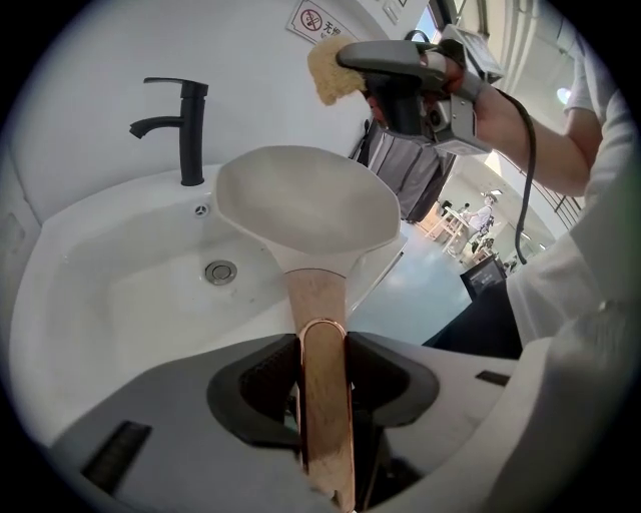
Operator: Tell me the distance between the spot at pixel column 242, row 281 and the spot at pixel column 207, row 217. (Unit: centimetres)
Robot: 14.1 cm
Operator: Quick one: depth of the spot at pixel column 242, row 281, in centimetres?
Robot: 24.3 cm
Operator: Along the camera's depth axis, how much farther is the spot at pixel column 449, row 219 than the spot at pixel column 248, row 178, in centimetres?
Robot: 220.3 cm
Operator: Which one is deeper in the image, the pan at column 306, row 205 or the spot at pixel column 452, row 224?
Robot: the spot at pixel column 452, row 224
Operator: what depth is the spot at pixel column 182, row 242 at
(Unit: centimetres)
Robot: 22.1 cm
